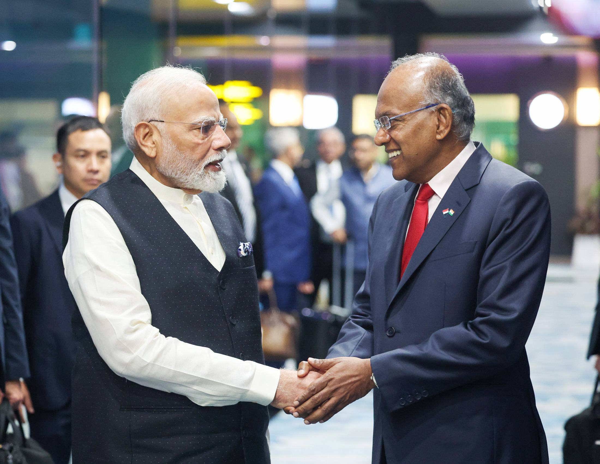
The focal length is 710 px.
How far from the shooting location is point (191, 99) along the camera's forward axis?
79.6 inches

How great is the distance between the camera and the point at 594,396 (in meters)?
2.79

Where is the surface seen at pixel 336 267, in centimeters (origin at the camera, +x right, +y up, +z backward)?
(35, -34, -685)

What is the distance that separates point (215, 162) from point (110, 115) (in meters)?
2.10

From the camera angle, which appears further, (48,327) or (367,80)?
(367,80)

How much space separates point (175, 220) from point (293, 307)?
168 inches

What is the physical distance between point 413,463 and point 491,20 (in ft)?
46.6

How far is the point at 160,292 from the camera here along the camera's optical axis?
6.17 ft

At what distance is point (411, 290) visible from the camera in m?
1.89

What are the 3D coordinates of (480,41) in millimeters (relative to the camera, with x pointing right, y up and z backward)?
(3827, 4047, -15102)

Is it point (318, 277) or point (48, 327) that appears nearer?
point (48, 327)

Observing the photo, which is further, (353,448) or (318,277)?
(318,277)

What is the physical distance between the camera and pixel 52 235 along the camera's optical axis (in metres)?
2.94

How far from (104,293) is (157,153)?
0.46m

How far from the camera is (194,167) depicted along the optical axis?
2051 millimetres

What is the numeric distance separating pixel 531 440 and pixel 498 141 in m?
14.6

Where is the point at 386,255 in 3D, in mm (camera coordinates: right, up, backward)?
(246, -67, -2018)

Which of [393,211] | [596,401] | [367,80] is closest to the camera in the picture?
[393,211]

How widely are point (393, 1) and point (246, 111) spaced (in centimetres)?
803

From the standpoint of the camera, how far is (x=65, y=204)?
3.06m

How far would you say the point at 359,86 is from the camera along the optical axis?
1206 cm

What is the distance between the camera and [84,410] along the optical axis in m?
1.92

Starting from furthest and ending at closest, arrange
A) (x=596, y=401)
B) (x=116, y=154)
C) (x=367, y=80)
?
(x=367, y=80) → (x=116, y=154) → (x=596, y=401)
